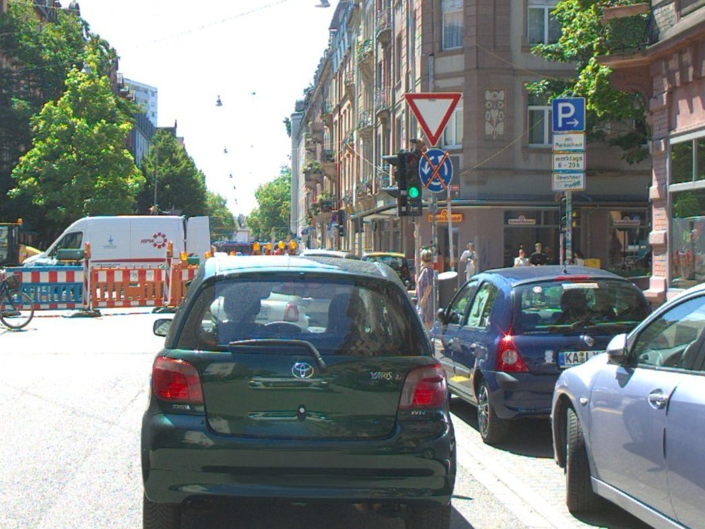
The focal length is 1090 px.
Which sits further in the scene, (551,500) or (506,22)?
(506,22)

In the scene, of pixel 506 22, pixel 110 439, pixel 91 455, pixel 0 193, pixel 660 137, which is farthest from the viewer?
pixel 0 193

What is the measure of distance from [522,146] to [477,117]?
76.0 inches

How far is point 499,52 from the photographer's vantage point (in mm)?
40582

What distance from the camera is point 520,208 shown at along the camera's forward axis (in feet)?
134

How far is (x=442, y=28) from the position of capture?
41.9 m

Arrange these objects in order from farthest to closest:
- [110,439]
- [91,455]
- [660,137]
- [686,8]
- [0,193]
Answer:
1. [0,193]
2. [660,137]
3. [686,8]
4. [110,439]
5. [91,455]

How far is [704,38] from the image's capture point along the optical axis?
1620 cm

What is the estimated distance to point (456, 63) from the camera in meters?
41.2

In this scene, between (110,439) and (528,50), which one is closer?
(110,439)

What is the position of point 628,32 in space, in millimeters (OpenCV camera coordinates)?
(4933, -3977, 19878)

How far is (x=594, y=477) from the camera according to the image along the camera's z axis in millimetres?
7010

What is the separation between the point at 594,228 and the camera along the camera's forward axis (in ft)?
134

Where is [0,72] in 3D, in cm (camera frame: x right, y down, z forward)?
(-1637, -852, 4939)

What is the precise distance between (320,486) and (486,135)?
1422 inches

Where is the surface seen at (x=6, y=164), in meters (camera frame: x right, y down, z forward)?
(-16.23, -4.47, 49.92)

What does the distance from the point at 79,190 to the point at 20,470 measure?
127ft

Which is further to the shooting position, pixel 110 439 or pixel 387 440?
pixel 110 439

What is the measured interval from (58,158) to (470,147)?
74.4ft

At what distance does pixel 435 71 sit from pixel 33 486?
118ft

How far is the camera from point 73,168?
4494 centimetres

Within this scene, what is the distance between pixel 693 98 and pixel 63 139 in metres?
34.5

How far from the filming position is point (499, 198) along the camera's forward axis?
40665 millimetres
